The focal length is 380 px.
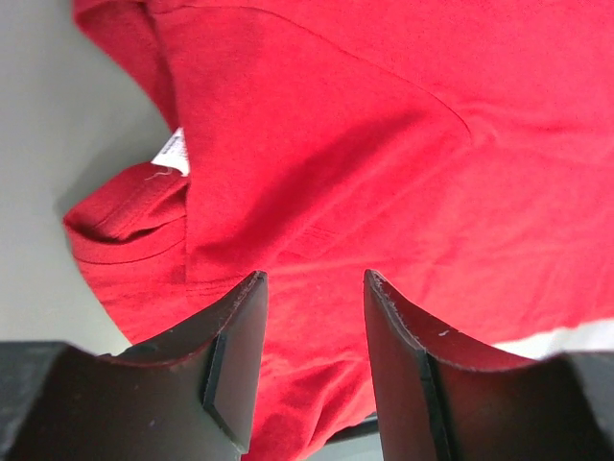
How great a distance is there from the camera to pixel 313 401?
0.328m

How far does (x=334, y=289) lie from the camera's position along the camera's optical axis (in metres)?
0.292

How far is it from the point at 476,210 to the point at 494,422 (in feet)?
0.956

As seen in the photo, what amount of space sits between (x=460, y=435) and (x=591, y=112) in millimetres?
357

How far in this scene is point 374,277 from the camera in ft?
0.438

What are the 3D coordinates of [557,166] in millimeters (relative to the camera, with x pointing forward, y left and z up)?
(327, -217, 57)

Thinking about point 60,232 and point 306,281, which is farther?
point 306,281

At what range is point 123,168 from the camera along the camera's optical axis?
0.644 ft

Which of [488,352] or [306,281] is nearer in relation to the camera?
[488,352]

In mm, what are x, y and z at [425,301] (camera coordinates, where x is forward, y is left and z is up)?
(342, -104, -64)

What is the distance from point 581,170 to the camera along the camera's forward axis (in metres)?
0.342

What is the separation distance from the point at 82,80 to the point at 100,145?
0.101ft

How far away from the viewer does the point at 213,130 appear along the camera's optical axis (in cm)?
19.4

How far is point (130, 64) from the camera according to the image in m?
0.176

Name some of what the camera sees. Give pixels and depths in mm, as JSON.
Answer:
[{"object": "small white neck tag", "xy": [173, 154], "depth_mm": 183}, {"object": "red t-shirt", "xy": [384, 173], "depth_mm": 252}]

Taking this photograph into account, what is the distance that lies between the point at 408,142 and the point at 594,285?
1.221ft

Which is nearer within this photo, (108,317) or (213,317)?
(213,317)

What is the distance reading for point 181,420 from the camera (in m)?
0.061
